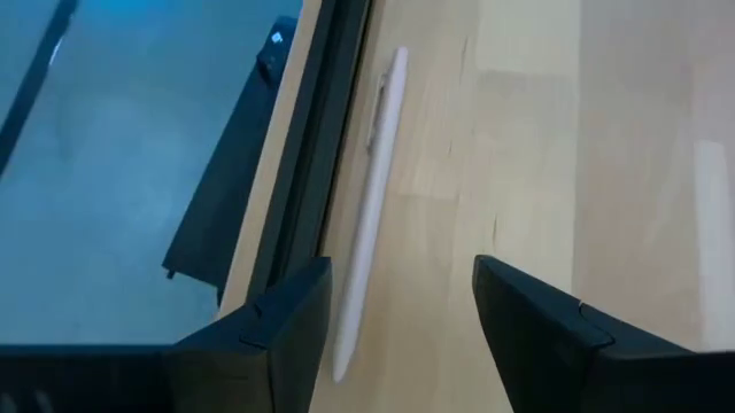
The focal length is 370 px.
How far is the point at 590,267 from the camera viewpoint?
0.145 metres

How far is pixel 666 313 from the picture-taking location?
13.8 cm

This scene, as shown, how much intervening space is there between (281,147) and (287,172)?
0.046 ft

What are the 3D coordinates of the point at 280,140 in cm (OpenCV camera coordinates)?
(-3.9, -3.1, 16.2)

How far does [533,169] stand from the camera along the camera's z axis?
158 millimetres

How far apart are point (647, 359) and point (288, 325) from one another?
0.181ft

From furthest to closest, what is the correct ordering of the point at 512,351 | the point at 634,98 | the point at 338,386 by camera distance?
1. the point at 634,98
2. the point at 338,386
3. the point at 512,351

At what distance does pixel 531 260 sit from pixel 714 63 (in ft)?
0.409

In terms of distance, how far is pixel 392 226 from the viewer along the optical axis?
0.157 meters

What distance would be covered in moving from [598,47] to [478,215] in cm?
10.1

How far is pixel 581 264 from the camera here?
14.6cm

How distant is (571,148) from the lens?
15.9 cm

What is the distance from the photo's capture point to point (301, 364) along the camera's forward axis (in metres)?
0.065

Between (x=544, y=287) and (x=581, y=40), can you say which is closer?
(x=544, y=287)

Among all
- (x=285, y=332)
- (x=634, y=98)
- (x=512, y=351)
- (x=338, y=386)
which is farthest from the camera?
(x=634, y=98)

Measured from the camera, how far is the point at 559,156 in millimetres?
159

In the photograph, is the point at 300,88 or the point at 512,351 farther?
the point at 300,88

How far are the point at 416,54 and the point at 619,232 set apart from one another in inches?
4.68

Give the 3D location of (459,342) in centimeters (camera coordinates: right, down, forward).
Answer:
(3.4, 5.0, 14.2)

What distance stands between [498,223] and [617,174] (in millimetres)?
54

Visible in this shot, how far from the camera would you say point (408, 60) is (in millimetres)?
179

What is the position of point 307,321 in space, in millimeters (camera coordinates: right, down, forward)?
(-12, 21, 69)

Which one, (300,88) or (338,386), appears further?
(300,88)
